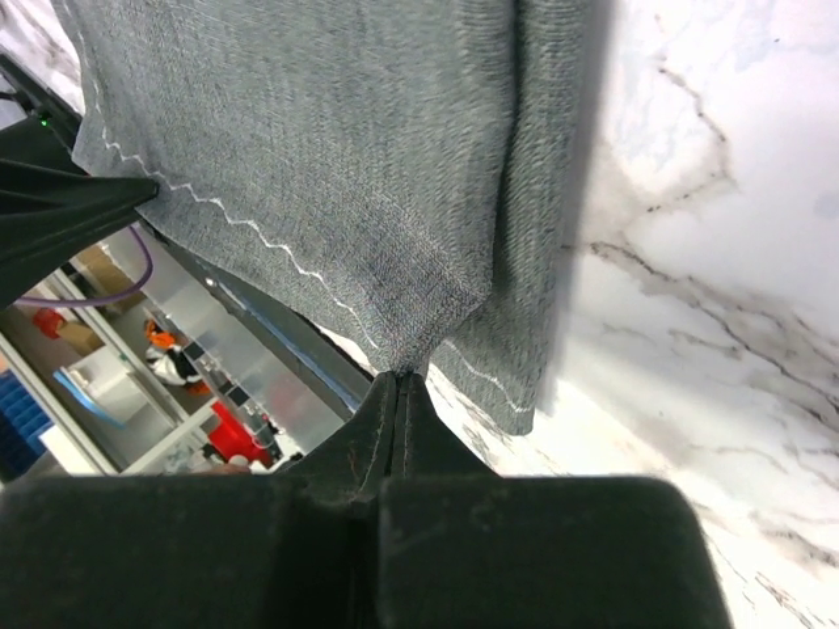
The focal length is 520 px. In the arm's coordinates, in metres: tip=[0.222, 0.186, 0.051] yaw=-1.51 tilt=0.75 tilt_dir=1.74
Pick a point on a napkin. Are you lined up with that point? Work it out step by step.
Napkin: pixel (303, 159)
Going straight down, the gripper lands at: (476, 314)
Offset right in the picture ≈ -0.069 m
Offset up in the picture ≈ 0.027 m
Picture right, in the arm's axes = (cos(yaw), sin(yaw)) = (cos(-1.51), sin(-1.51)) = (0.061, -0.998)
Picture up, in the arm's axes = (-sin(yaw), cos(yaw)) = (0.998, 0.061)
Move = offset right × picture right + offset up × picture up = -0.069 × (0.061, -0.998) + 0.027 × (0.998, 0.061) = (0.023, 0.071) m
Goal = tip + move = (0.222, 0.186) + (0.023, 0.071) = (0.245, 0.257) m
Length of the move = √(0.023² + 0.071²) = 0.075 m
Lined up (within 0.02 m)? 0.075 ≥ 0.02, so no
